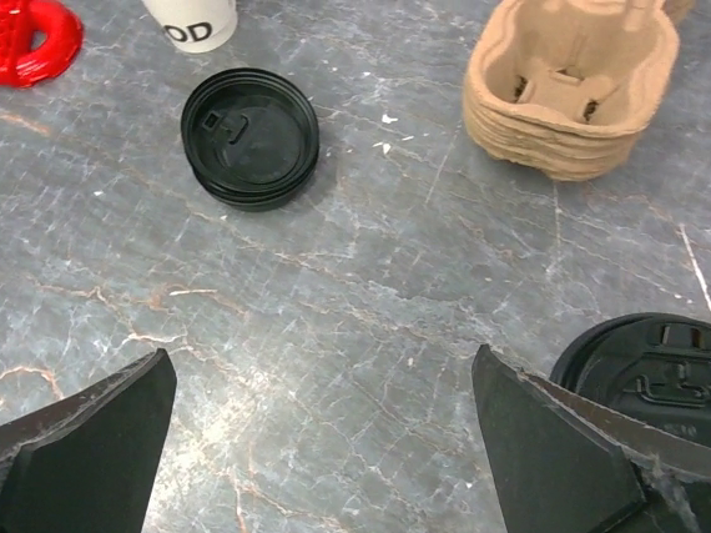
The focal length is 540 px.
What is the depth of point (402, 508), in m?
0.314
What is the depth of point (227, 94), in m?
0.380
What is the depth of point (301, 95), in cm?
37.5
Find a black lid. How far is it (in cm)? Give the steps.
Position in the image: (247, 119)
Endpoints: (250, 69), (250, 210)
Apparent size = 210 - 69 = 141 px
Real size: about 10.2 cm
Distance = focal length * real size / apparent size = 540 * 10.2 / 141 = 39.1 cm
